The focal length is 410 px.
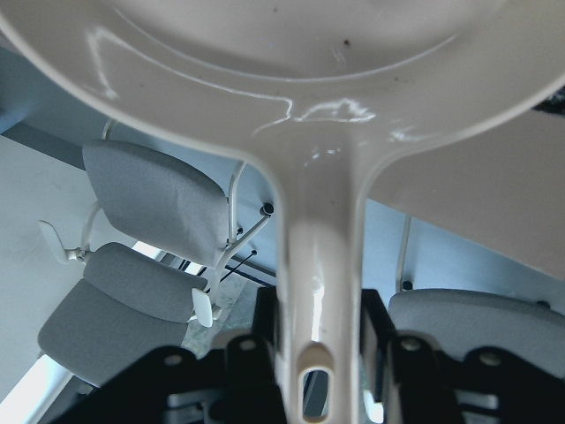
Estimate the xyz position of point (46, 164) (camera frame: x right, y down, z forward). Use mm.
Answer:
(-1319, -255, 2240)

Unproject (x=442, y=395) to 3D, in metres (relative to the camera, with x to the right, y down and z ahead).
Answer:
(0.031, 0.037, 0.081)

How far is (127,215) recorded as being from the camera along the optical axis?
139.7 centimetres

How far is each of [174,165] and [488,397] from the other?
118.7cm

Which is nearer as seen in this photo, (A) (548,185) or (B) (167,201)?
(A) (548,185)

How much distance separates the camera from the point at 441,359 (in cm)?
9.8

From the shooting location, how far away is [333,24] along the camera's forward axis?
157mm

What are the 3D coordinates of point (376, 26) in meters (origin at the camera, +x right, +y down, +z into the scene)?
(0.035, -0.072, 0.158)

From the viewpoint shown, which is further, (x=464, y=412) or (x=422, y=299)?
(x=422, y=299)

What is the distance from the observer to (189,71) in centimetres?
16.0

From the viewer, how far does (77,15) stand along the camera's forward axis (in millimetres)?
129

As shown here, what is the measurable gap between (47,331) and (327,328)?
181.5cm

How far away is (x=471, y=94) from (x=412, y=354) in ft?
0.33

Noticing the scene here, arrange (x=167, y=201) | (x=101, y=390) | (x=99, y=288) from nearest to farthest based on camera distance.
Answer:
1. (x=101, y=390)
2. (x=167, y=201)
3. (x=99, y=288)

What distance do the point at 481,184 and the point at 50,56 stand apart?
33.8cm

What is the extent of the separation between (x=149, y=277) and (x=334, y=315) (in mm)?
1508

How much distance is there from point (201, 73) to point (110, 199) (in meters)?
1.36

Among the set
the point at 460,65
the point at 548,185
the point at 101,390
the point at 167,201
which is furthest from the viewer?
the point at 167,201

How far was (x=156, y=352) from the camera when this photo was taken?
9.5 cm

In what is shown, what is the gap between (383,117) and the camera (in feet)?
0.49

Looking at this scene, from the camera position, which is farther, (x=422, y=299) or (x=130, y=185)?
(x=130, y=185)

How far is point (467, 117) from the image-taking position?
0.14 m

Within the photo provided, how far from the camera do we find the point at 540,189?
0.34 metres
